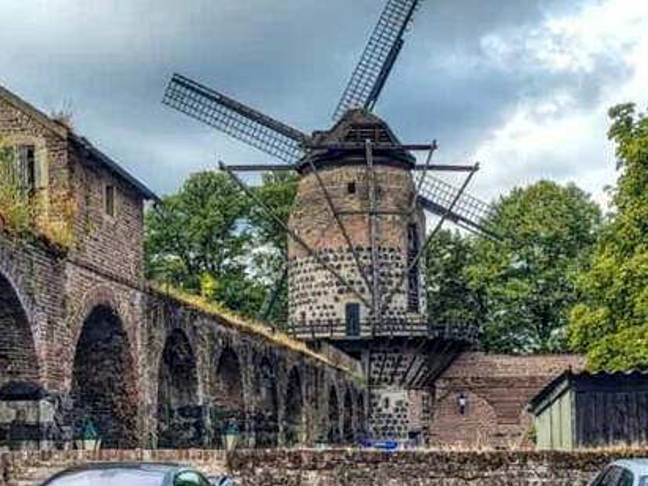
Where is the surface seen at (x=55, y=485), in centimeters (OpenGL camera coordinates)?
(-261, -237, -1051)

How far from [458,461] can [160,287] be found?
10974 millimetres

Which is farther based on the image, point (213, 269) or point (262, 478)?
point (213, 269)

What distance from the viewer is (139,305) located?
22059 mm

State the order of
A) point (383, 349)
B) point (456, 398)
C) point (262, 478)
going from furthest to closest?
point (456, 398) → point (383, 349) → point (262, 478)

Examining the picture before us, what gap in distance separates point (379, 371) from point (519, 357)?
1439 cm

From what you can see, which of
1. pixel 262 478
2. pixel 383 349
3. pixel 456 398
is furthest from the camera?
pixel 456 398

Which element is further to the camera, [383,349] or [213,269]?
[213,269]

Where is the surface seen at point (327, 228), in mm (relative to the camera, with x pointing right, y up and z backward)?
(66, 533, -42269)

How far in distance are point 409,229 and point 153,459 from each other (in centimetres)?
3014

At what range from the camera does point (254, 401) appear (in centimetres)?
3102

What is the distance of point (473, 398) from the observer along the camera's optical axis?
52734 mm

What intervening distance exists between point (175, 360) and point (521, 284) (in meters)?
34.4

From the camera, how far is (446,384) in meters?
53.0

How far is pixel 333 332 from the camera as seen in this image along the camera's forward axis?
4147cm

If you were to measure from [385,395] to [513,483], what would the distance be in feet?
90.6

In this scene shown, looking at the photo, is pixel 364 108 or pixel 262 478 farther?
pixel 364 108

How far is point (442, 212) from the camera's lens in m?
48.3

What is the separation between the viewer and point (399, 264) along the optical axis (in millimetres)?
41877

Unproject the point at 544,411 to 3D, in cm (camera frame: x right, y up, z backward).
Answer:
(438, -340, -2291)

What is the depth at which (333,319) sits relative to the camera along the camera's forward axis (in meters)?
42.1

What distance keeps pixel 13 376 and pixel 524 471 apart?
7.80 meters

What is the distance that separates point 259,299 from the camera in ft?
188
